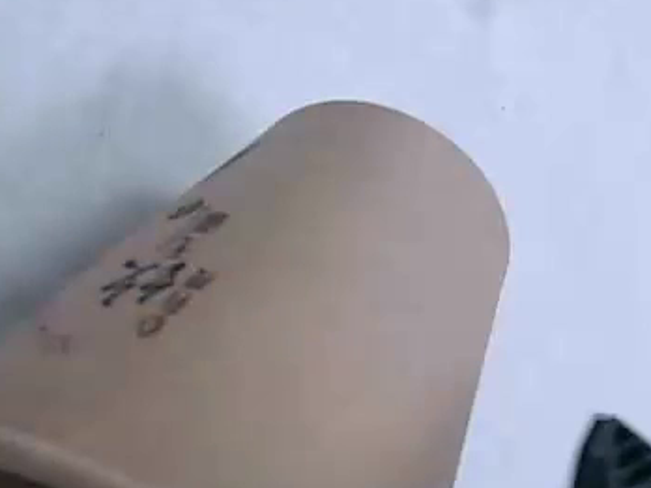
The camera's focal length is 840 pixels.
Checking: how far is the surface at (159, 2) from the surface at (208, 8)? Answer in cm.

1 cm

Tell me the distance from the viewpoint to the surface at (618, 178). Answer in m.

0.26 m

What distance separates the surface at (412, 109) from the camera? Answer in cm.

21 cm

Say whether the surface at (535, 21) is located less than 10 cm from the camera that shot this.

nope

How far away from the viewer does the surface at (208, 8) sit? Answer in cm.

18 cm

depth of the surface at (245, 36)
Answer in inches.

7 in

